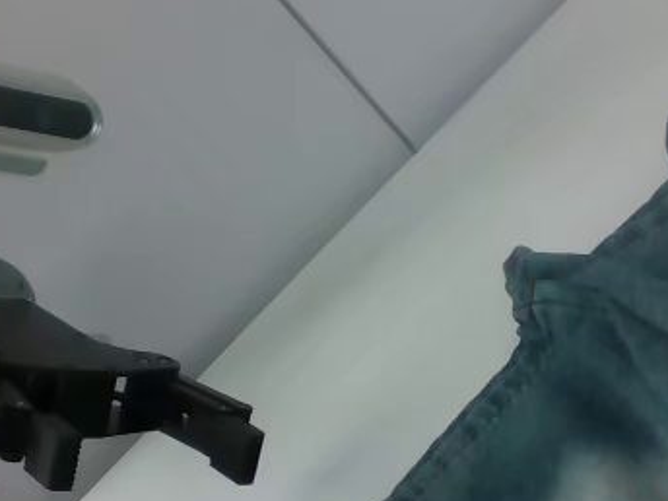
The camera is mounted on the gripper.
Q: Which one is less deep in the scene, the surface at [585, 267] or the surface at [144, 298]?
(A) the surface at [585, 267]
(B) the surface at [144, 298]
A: (A)
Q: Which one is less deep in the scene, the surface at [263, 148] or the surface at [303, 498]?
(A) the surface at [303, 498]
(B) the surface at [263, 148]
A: (A)
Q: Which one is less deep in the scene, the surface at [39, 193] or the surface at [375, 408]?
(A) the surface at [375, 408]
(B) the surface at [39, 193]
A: (A)
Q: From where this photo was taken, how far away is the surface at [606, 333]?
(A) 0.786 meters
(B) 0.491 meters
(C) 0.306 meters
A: (B)
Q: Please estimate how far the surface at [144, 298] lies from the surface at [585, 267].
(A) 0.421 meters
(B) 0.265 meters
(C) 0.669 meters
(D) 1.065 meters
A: (A)
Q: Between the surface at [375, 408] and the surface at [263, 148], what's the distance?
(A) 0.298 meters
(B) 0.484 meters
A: (A)
